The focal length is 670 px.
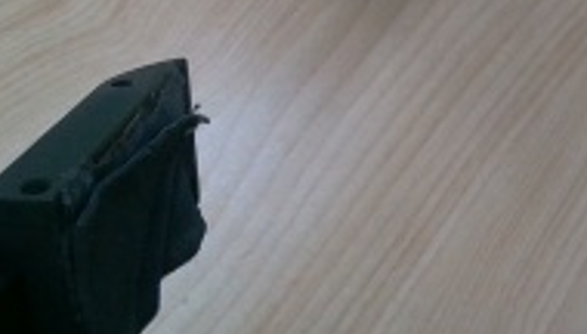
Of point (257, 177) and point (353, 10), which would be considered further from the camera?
point (353, 10)

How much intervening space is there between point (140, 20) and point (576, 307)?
166 mm

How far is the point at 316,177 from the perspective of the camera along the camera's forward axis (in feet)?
0.69

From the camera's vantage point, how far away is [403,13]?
0.768ft

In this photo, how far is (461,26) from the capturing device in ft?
0.77

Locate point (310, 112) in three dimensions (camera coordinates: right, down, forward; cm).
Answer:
(0.6, -1.8, 21.7)

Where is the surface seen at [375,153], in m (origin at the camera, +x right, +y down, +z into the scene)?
(0.027, -0.005, 0.215)

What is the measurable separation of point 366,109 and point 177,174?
13.4cm

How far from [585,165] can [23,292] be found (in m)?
0.20

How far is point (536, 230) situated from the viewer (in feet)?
0.70

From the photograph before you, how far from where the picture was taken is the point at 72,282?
0.238ft

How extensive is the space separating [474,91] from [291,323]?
99 mm

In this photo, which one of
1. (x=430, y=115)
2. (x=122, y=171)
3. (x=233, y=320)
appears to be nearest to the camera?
(x=122, y=171)

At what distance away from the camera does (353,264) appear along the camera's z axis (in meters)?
0.20

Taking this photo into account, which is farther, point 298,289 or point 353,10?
point 353,10

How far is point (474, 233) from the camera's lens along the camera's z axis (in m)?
0.21

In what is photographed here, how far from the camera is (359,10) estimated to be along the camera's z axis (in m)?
0.23

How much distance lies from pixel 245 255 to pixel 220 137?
1.45 inches

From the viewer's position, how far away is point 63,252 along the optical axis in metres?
0.07

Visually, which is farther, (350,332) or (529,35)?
(529,35)

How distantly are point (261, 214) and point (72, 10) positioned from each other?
8.9 cm

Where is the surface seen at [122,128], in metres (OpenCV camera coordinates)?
(-0.020, -0.005, 0.081)

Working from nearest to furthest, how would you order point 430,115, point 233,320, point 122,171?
point 122,171 < point 233,320 < point 430,115
